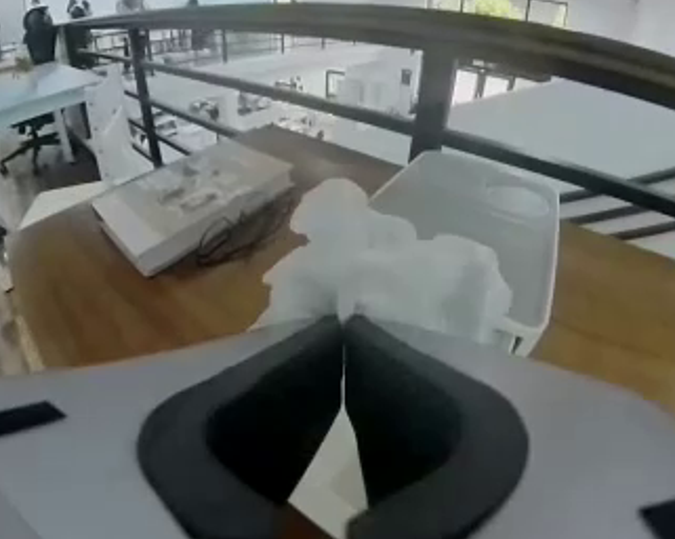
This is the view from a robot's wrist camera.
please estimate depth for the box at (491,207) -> Approx. 361 mm.
